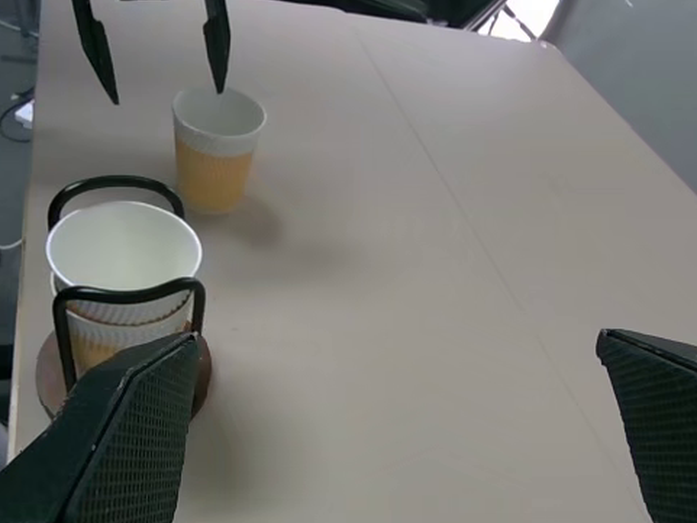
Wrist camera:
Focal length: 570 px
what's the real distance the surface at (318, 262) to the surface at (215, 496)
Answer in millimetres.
210 millimetres
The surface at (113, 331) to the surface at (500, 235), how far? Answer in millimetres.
409 millimetres
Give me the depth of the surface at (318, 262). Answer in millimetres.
477 millimetres
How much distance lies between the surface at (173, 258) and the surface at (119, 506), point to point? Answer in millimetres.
253 millimetres
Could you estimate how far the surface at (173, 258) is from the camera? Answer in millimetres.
308 millimetres
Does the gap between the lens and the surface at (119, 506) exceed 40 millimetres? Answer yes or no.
yes
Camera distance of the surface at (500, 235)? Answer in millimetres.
578 millimetres
